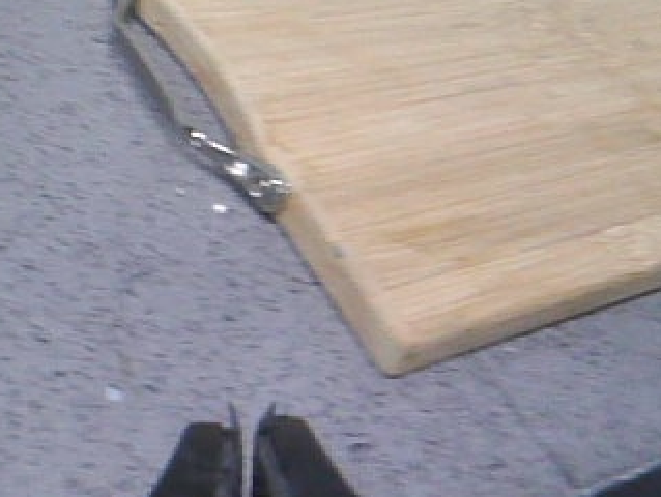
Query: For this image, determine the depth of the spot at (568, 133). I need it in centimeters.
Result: 36.6 centimeters
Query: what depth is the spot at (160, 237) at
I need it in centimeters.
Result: 29.0 centimeters
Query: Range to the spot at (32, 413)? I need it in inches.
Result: 9.4 inches
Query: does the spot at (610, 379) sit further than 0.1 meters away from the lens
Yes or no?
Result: Yes
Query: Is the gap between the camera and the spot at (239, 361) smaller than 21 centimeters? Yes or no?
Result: No
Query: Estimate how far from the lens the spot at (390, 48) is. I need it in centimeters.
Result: 36.5 centimeters
